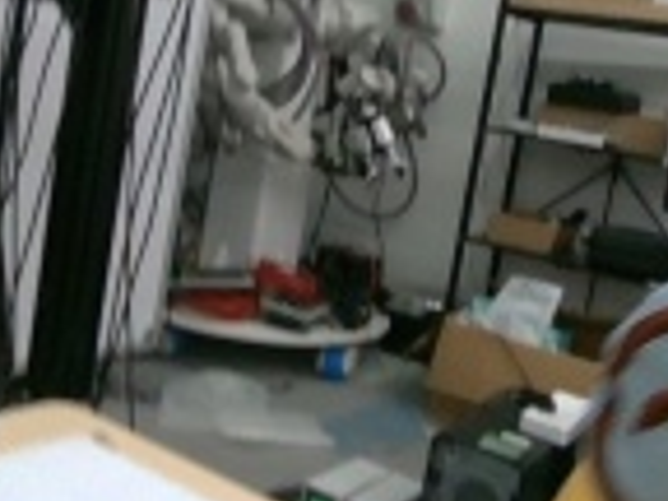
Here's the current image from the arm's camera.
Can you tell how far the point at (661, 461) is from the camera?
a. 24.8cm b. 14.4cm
b.
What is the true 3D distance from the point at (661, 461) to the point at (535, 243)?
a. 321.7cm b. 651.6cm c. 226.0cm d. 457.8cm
a.
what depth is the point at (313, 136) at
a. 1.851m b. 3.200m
b.
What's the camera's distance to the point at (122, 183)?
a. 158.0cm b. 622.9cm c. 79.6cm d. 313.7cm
a.
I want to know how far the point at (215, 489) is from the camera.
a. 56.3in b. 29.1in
b.
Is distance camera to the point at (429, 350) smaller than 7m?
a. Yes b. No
a.
